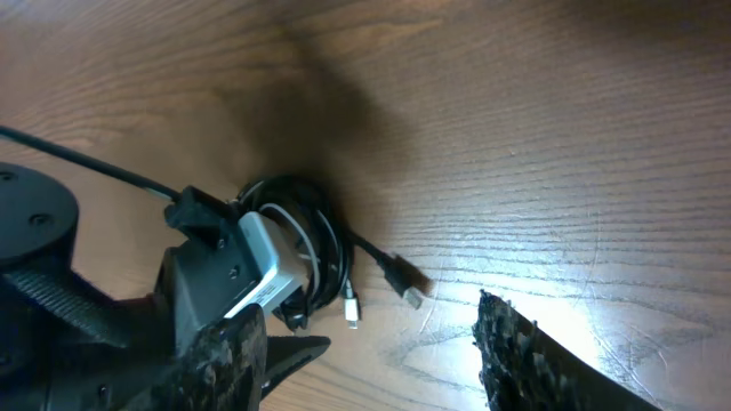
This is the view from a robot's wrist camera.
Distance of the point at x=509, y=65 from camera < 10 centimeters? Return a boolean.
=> false
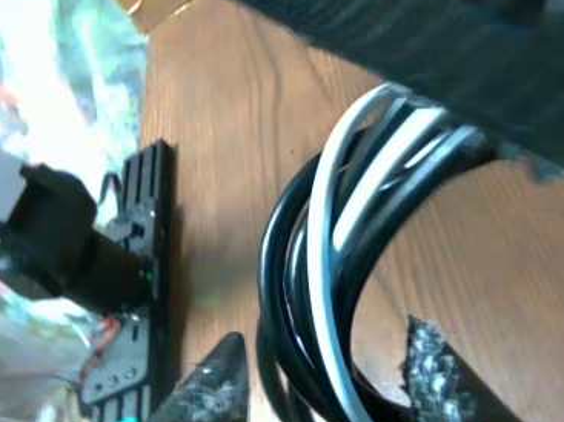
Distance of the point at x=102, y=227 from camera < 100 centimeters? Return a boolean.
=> true
